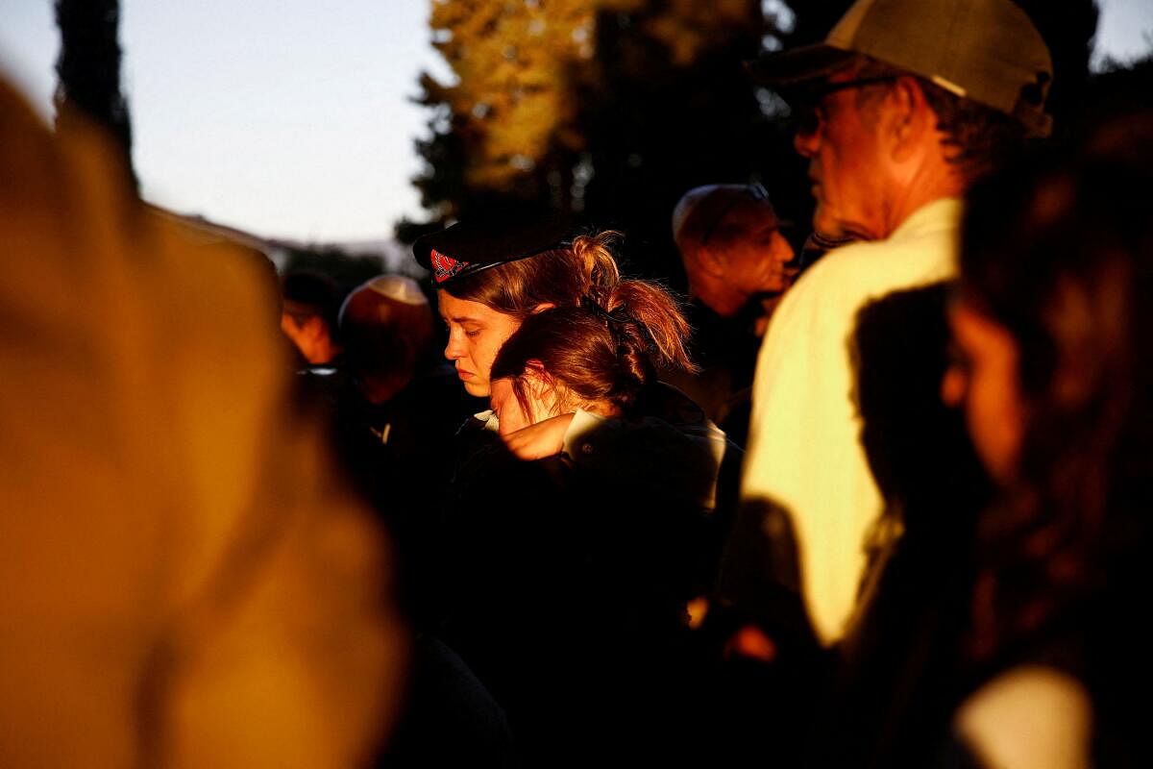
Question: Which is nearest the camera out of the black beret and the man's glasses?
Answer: man's glasses

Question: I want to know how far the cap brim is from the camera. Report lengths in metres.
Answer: 1.51

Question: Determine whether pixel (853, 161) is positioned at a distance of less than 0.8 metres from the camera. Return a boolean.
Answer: False

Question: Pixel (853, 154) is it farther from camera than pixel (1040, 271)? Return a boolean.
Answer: True

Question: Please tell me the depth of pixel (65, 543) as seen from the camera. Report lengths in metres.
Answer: 1.02

